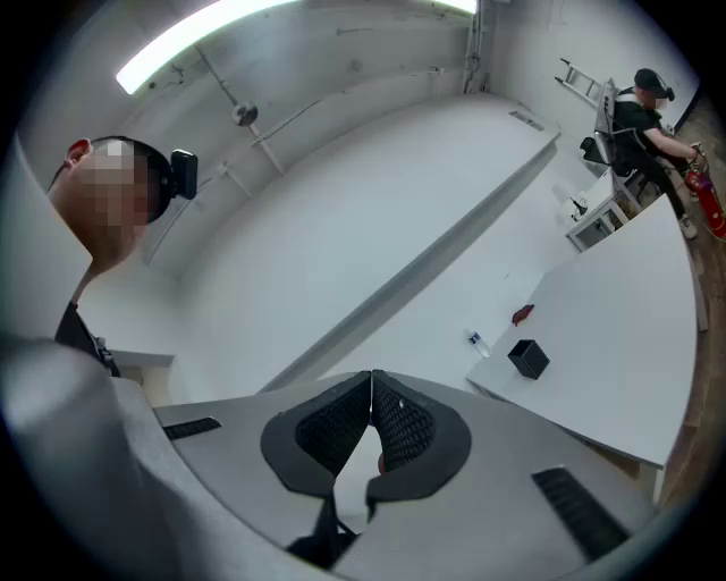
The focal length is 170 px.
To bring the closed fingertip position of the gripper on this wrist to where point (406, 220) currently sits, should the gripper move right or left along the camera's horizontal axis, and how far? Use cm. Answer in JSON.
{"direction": "right", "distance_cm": 25.4}

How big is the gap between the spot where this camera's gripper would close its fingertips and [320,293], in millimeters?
863

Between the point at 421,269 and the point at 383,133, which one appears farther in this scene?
the point at 383,133

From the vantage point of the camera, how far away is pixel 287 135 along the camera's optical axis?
110.7 centimetres

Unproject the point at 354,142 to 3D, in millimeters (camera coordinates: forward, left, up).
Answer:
(1317, 106, 1349)

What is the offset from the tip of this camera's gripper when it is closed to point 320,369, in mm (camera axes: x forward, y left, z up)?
(852, 266, -442)

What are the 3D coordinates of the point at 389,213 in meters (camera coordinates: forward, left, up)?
(1.014, -0.148, 0.457)

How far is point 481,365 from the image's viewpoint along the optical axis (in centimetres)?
78.7

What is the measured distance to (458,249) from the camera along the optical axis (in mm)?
1036

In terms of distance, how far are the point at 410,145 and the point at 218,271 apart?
190.6cm

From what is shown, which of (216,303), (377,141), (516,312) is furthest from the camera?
(377,141)

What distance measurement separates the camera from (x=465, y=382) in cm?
82.7

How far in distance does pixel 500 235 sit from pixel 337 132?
1.75 meters

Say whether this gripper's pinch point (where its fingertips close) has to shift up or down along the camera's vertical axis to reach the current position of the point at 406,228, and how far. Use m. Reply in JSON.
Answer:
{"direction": "up", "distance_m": 0.399}

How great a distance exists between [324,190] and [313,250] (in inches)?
20.57

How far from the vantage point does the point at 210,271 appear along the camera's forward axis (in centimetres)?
115.7

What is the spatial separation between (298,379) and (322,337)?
377mm

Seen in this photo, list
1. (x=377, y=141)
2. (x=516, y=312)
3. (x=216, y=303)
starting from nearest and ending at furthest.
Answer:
(x=516, y=312) < (x=216, y=303) < (x=377, y=141)

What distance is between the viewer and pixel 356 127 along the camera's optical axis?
1404 millimetres

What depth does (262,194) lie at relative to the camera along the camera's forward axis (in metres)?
1.30

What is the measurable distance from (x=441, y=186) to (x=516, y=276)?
79.1 centimetres

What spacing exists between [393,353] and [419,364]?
0.16m

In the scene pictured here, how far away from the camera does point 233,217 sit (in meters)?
1.29

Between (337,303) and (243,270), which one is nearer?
(337,303)

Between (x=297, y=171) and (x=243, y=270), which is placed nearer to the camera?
(x=243, y=270)

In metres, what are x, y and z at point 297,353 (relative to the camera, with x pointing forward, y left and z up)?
(0.862, 0.370, -0.360)

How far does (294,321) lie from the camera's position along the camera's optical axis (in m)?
0.92
